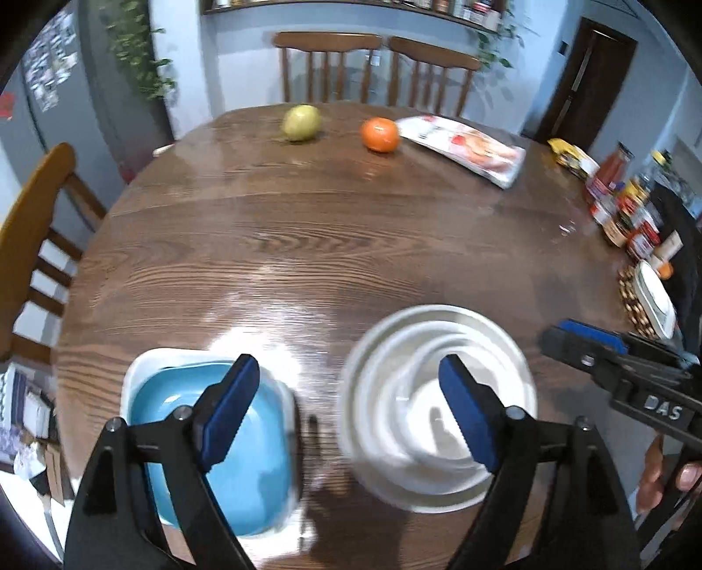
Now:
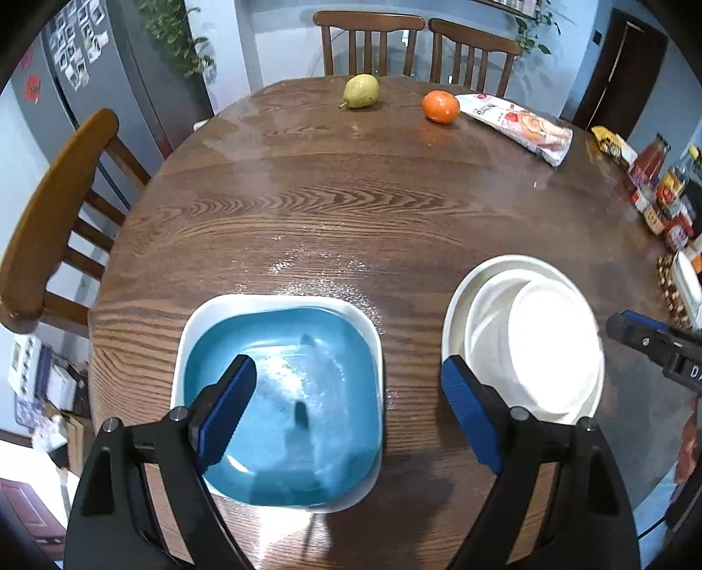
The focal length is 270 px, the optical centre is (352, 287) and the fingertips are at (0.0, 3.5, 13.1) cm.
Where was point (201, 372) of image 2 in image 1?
[144, 417]
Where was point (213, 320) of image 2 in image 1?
[151, 371]
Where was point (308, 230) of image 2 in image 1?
[241, 277]
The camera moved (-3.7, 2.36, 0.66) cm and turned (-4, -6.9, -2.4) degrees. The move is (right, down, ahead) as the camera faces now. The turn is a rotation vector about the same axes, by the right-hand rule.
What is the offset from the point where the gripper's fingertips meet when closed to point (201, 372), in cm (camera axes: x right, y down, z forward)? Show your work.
In image 1: (144, 417)
Lens distortion: too large to triangulate
Depth by eye ≈ 16.0 cm
Right of the camera ≈ -10.6 cm
Down from the camera ≈ 6.0 cm
Offset = (right, down, depth) − fingertips = (-10.6, 6.0, 16.0) − (0.0, 3.5, 13.1) = (-10.6, 2.5, 2.9) cm
Between the fingers? no
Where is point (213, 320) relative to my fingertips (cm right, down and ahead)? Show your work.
In image 1: (151, 371)
Lens distortion: too large to triangulate
Depth by eye ≈ 18.0 cm
Right of the camera ≈ -10.4 cm
Down from the camera ≈ 2.5 cm
Offset = (right, down, depth) − fingertips = (-10.4, 2.5, 18.0) − (0.0, 3.5, 13.1) = (-10.4, -1.0, 4.9) cm
Between the fingers? no
